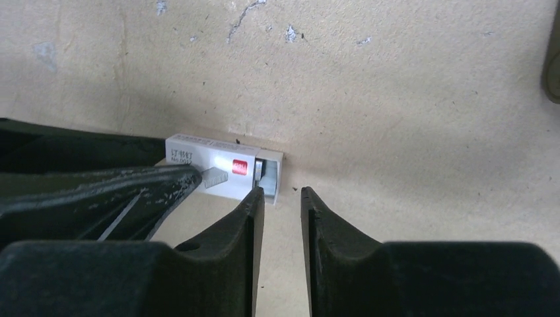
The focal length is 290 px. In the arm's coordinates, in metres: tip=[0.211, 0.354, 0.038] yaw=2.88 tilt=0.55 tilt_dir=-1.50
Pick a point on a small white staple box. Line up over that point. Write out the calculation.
Small white staple box: at (238, 168)
Going straight down, the gripper lands at: (292, 171)
Offset right in the image ≈ -0.028 m
Offset up in the image ≈ 0.007 m
Image right, in the arm's axes = (cos(yaw), sin(yaw)) = (cos(2.88), sin(2.88)) = (-0.966, 0.259)
Image up, in the arm's axes = (-sin(yaw), cos(yaw)) = (-0.259, -0.966)
Move = offset right · image right + offset up · image up = -0.028 · (-0.966, 0.259) + 0.007 · (-0.259, -0.966) = (0.025, -0.014) m
New position = tip + move = (0.211, 0.354) + (0.025, -0.014) = (0.236, 0.340) m
Distance to move = √(0.025² + (-0.014)²) = 0.029 m
Lined up before moving (within 0.02 m)? 0.029 ≥ 0.02, so no
